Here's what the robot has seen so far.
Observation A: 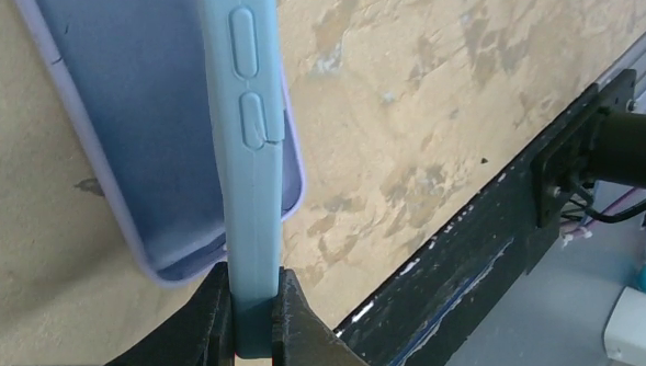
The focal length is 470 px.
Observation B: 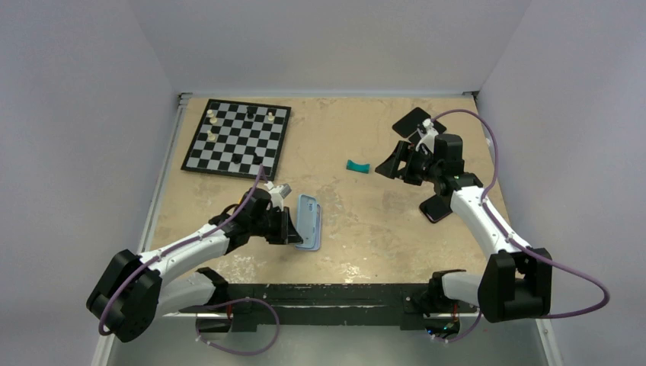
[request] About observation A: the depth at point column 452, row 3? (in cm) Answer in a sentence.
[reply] Relative to the camera, point column 452, row 3 sits at a depth of 26.4 cm.
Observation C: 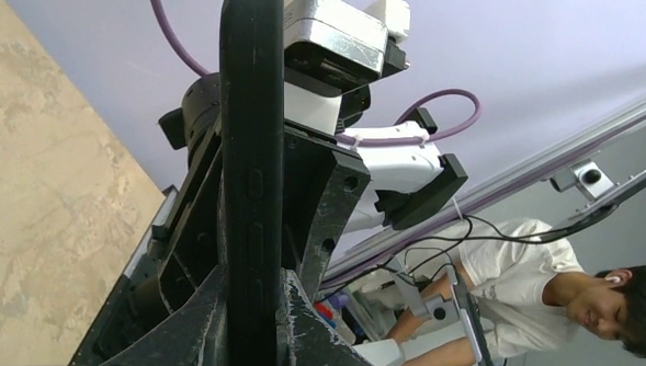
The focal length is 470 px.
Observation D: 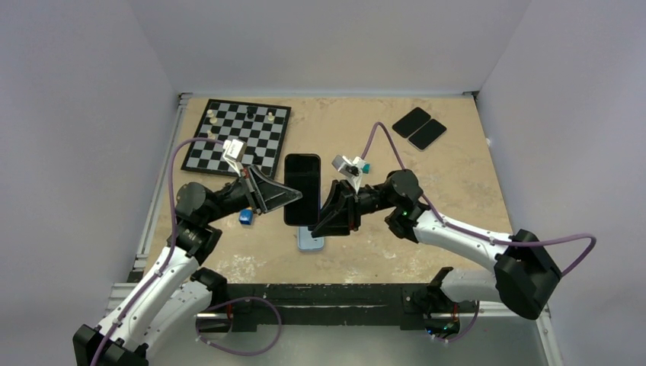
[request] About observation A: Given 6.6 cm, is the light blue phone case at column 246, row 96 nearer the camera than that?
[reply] no
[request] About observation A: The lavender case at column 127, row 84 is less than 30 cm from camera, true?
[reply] yes
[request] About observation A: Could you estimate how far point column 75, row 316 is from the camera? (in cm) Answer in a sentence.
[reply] The estimated depth of point column 75, row 316 from the camera is 15.2 cm.
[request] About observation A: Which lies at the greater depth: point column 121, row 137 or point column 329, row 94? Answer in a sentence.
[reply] Of point column 121, row 137 and point column 329, row 94, the camera is farther from point column 329, row 94.
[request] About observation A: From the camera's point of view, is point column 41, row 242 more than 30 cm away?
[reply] no
